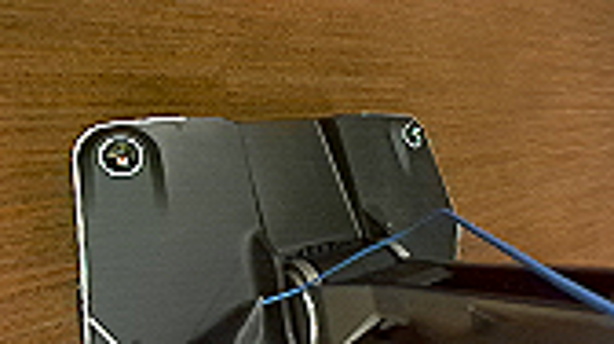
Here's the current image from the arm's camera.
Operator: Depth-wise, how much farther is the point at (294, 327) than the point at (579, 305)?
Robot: 0.230 m
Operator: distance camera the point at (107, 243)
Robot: 0.412 m
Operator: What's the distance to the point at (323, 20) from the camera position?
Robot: 0.974 m
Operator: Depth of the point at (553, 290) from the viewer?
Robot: 0.261 m
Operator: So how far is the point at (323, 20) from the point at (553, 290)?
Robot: 0.906 m
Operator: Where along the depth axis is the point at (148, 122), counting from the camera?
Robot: 0.471 m
